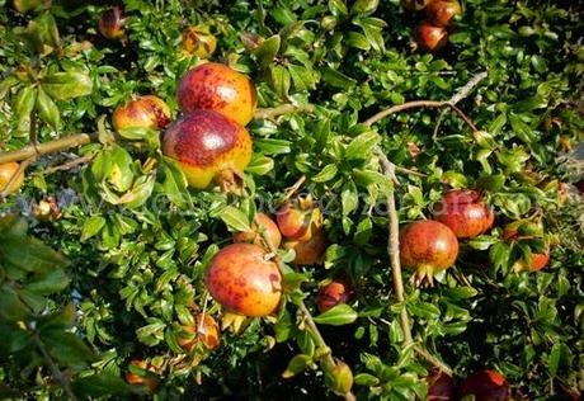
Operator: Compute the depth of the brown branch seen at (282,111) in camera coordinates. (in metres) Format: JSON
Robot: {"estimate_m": 0.809}
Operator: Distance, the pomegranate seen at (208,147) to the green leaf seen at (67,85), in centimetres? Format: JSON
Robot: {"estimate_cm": 11.6}
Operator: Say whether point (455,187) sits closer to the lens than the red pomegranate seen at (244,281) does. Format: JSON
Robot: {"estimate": false}
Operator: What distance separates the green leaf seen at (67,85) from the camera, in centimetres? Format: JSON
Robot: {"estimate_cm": 66.4}
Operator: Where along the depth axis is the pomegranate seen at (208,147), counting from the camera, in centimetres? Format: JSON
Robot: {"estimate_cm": 68.1}
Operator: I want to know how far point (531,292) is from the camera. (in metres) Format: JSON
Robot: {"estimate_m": 0.964}
